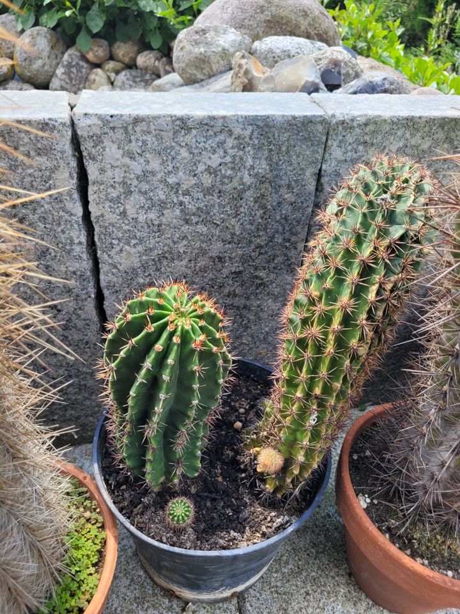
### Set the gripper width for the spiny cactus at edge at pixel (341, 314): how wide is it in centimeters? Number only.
10.4

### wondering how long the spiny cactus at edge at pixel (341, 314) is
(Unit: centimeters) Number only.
35.5

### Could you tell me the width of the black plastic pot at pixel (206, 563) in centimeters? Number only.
26.7

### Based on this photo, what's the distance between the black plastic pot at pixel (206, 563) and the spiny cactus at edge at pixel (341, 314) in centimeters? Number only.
29.2

